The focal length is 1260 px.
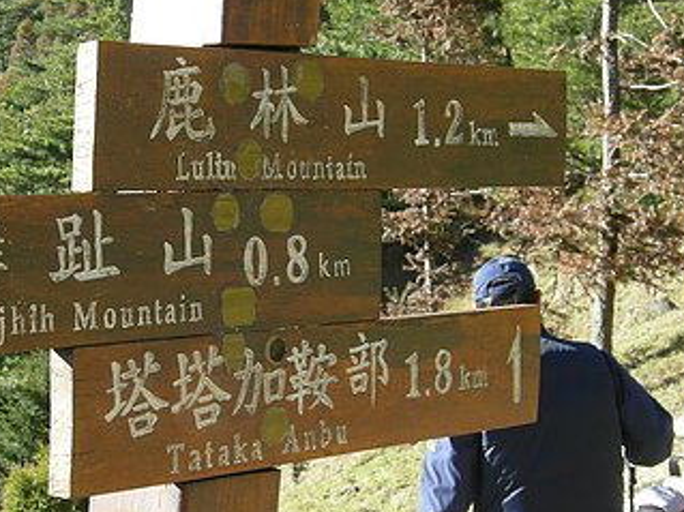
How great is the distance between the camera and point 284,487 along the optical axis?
14666 millimetres

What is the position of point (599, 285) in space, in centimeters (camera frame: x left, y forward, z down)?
(-194, 977, 23)

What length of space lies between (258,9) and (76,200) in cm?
54

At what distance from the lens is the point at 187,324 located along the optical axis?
2328mm

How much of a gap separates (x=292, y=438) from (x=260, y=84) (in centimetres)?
70

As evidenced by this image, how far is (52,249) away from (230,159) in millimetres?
423

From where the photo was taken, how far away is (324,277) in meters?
2.57

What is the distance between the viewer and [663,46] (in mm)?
11880

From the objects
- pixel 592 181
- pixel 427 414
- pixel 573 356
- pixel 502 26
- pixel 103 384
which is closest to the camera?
pixel 103 384

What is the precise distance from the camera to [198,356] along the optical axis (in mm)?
2340

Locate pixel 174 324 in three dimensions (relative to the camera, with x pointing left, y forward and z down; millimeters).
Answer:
(308, 2310, 127)

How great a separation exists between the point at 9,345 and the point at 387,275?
25705 mm

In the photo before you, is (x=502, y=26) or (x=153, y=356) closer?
(x=153, y=356)

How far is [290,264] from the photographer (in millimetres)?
2509

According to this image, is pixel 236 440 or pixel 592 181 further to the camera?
pixel 592 181

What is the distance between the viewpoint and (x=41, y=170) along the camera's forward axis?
81.9 feet

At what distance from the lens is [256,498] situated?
2477mm

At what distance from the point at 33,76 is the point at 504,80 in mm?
40032

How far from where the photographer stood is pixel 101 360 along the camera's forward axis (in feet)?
7.21

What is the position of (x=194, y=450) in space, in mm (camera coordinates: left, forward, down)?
(275, 2334, 363)

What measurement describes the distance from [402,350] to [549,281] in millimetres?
19246

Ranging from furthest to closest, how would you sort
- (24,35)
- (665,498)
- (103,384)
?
(24,35), (665,498), (103,384)

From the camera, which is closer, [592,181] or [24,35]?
[592,181]
